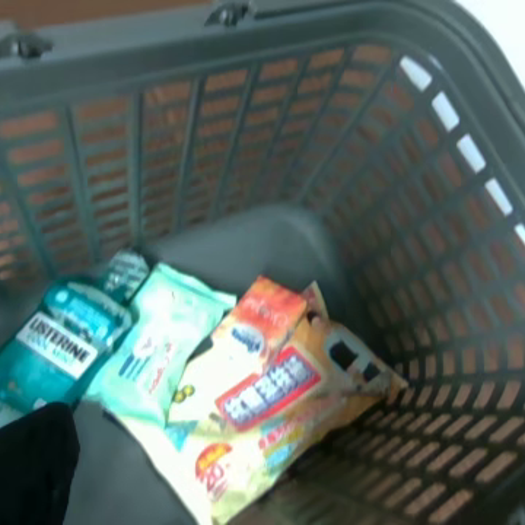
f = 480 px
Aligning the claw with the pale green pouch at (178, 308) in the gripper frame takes 10.2 cm to the left and 13.7 cm down.
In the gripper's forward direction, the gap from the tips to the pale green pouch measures 27.0 cm.
